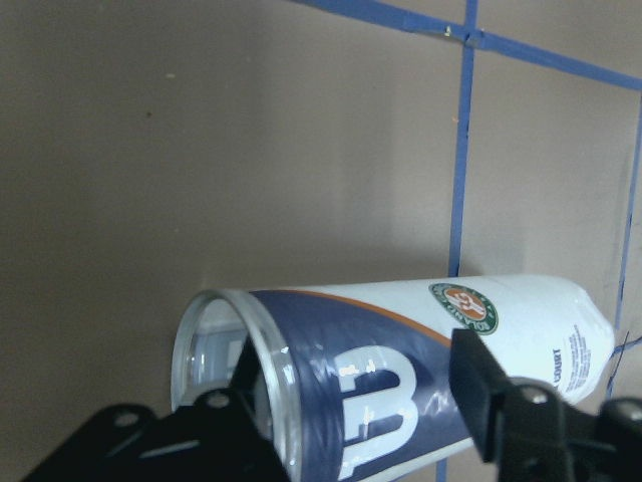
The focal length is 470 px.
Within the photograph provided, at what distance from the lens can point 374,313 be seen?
6.12 inches

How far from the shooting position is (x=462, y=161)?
26.3 cm

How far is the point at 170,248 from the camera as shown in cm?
17.0

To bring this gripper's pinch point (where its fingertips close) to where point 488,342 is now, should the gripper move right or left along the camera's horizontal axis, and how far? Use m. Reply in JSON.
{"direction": "right", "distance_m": 0.049}

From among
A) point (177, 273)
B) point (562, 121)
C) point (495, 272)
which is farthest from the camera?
point (562, 121)

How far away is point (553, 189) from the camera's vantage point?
32.7cm

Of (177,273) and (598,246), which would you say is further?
(598,246)

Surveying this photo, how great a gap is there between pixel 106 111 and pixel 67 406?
0.099 m

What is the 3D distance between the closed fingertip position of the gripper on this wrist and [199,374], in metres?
0.062

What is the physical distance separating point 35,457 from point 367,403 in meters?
0.112

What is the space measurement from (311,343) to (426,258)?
0.137m

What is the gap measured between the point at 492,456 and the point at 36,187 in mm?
143

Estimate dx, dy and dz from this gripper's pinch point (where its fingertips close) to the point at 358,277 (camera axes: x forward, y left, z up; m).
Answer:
(0.069, -0.003, 0.020)

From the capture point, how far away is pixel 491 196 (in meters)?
0.284

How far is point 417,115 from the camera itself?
23.6cm

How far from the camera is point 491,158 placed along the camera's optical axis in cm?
27.8

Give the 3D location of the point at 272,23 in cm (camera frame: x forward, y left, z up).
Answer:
(18.2, 2.2, 8.3)

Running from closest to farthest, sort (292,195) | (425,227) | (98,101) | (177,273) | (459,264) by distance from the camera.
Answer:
1. (98,101)
2. (177,273)
3. (292,195)
4. (425,227)
5. (459,264)

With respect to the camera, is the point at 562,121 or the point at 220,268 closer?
the point at 220,268

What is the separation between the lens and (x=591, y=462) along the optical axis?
93mm

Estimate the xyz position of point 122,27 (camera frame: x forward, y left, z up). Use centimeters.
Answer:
(15.1, 6.6, 6.8)

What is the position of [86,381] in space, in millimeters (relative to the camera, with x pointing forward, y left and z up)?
(159, 83, -48)

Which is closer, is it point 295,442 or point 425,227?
point 295,442

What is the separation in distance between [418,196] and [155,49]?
143 mm

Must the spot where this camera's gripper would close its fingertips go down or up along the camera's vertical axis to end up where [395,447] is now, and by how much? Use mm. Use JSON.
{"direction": "down", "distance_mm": 24}

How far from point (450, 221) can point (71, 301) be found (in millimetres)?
191

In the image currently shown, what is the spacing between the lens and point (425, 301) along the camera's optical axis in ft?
0.574
